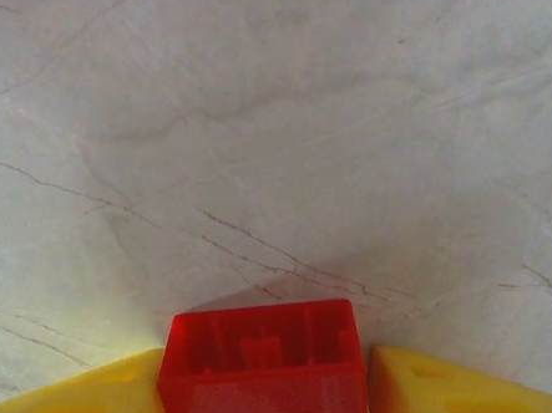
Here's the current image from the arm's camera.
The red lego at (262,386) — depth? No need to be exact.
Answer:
8 centimetres.
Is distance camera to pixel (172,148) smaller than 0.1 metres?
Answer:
Yes.
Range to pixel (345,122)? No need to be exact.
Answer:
7 centimetres.
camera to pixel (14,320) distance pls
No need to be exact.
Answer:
9 centimetres.
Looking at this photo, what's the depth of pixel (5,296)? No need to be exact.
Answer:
8 centimetres.
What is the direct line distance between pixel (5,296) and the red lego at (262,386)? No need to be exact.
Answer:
5 centimetres.
